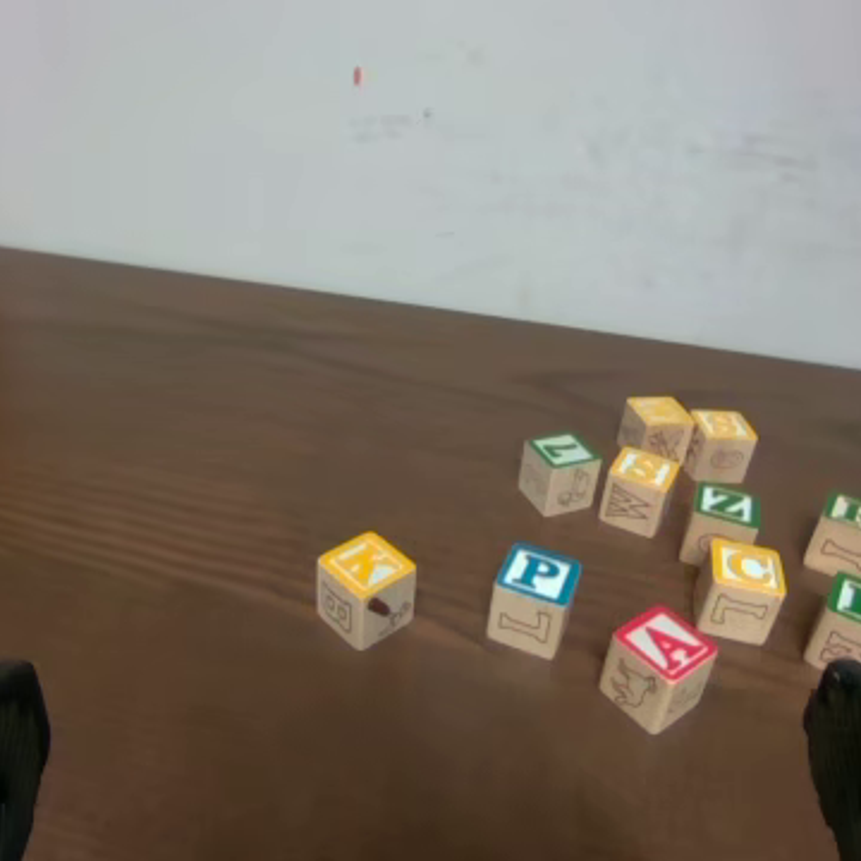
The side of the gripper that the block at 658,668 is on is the right.
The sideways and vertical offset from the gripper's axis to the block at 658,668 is 0.09 m right and 0.13 m down.
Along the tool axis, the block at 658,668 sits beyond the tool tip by 0.14 m.
